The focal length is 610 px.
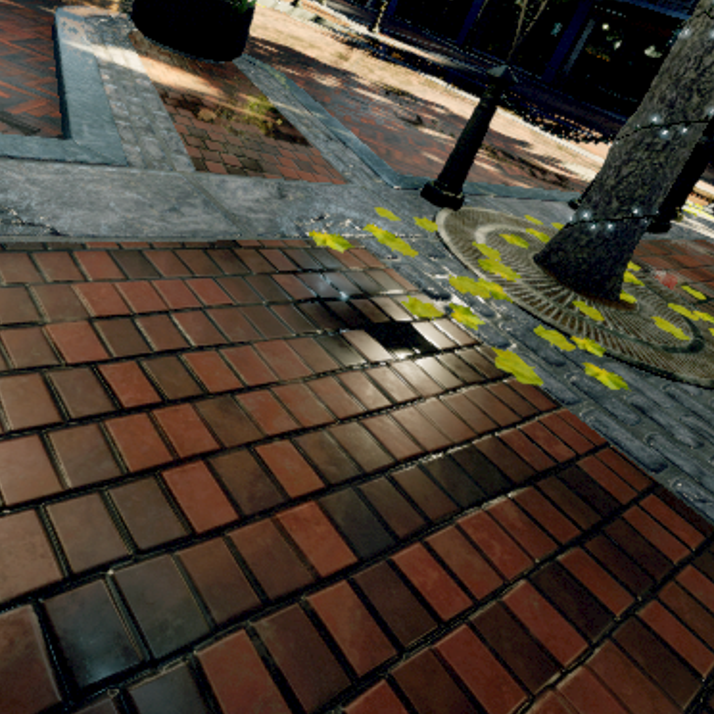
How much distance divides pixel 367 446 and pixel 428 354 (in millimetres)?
692

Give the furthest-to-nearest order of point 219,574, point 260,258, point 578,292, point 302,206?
point 578,292, point 302,206, point 260,258, point 219,574

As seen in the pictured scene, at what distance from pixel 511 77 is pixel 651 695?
126 inches

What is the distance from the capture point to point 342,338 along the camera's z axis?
2.18 m

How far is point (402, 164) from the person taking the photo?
521 centimetres

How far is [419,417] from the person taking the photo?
1956 mm

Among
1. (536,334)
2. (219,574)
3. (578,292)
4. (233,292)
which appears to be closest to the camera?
(219,574)

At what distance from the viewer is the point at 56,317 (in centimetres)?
163

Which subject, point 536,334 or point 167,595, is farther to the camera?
point 536,334

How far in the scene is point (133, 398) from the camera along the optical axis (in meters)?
1.50

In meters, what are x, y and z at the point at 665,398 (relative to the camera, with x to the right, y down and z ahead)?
(1.27, 0.16, 2.78)

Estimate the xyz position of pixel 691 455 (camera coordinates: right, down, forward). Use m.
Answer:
(1.19, 0.34, 2.43)

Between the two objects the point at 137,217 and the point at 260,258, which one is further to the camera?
the point at 260,258

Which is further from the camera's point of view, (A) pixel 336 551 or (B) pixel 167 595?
(A) pixel 336 551

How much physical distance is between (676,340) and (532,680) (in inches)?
101

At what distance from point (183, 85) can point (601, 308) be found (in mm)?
3191

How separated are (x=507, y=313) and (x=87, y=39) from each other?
3.69 metres

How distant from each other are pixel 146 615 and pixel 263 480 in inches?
17.3

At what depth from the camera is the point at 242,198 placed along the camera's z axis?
2822mm

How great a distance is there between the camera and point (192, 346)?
179cm

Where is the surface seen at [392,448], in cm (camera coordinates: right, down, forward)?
(9, 25, 178)

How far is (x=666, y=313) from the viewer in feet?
12.5

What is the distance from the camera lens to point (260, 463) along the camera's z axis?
1.52 meters
